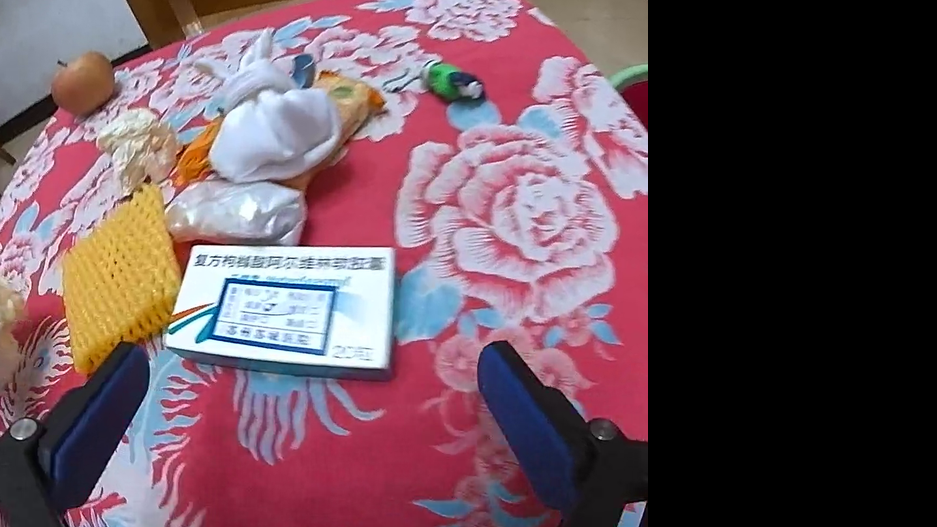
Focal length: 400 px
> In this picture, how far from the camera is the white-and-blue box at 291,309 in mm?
About 150 mm
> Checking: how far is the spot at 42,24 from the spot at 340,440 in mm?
About 2147 mm
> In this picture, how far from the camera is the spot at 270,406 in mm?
About 154 mm
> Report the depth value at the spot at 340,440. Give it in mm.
About 140 mm
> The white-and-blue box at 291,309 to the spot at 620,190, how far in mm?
About 175 mm
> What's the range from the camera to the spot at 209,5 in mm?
About 1800 mm
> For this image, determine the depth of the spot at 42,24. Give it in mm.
About 1308 mm
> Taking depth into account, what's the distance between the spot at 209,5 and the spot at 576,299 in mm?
About 2299 mm
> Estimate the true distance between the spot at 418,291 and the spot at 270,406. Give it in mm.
About 77 mm
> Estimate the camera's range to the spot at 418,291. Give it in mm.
About 165 mm
